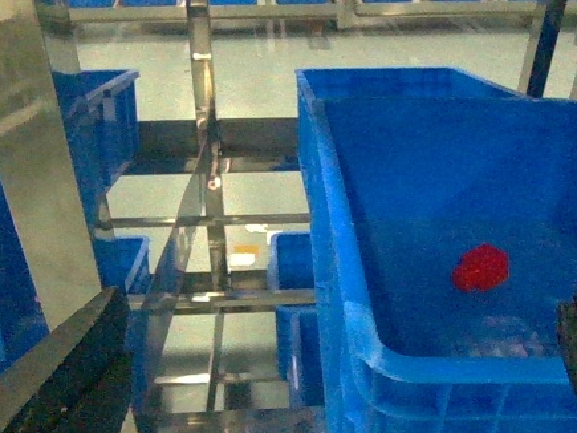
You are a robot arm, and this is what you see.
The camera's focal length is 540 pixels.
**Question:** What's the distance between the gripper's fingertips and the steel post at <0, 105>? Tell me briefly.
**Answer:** 210 mm from the fingertips.

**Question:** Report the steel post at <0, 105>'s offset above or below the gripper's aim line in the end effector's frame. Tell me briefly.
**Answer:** Shift 26 mm down.

